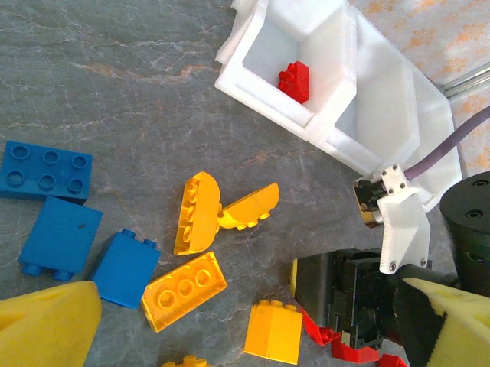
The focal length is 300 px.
gripper has to go right for the yellow block at (274,324)? Format: JSON -> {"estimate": true}
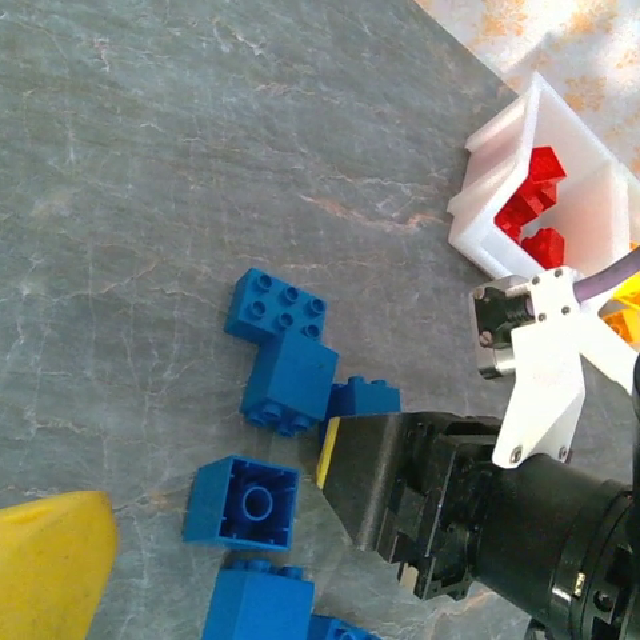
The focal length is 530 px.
gripper has to go right for the blue block at (242,506)? Format: JSON -> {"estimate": false}
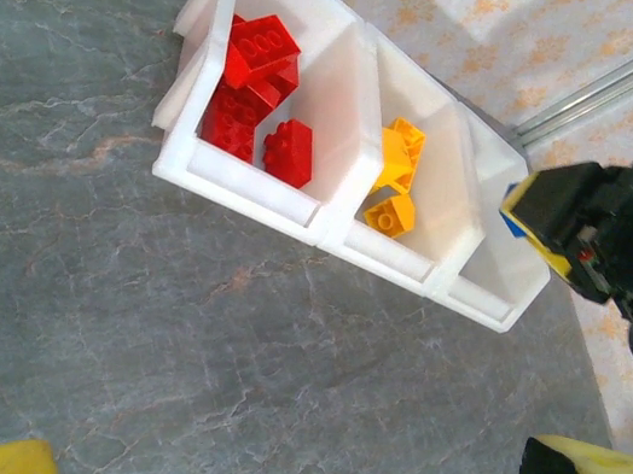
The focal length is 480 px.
gripper has to go right for the yellow-orange lego at (390,218)? Format: JSON -> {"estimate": true}
